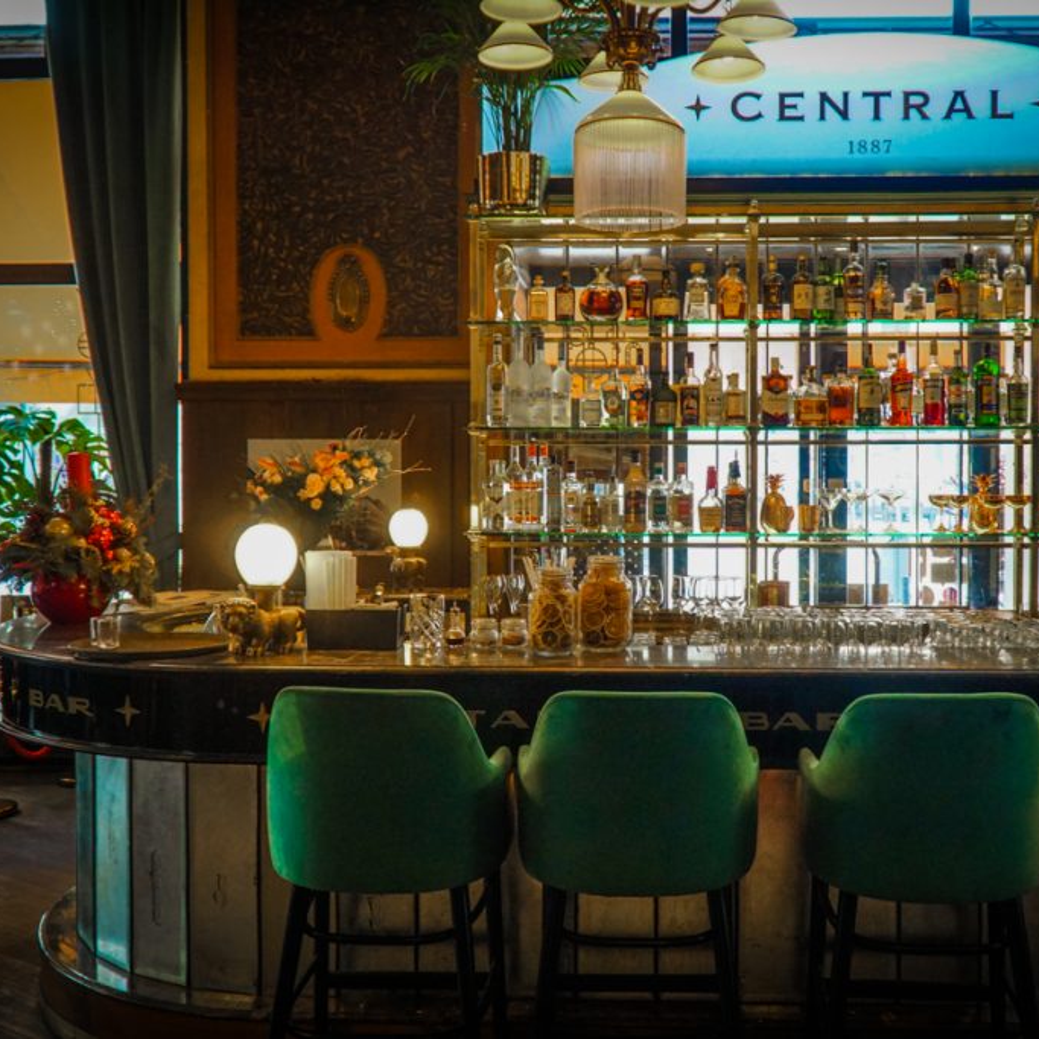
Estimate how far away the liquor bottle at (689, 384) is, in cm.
438.3
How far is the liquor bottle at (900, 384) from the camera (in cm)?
430.9
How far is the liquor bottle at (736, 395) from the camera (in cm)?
441.0
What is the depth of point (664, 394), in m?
4.37
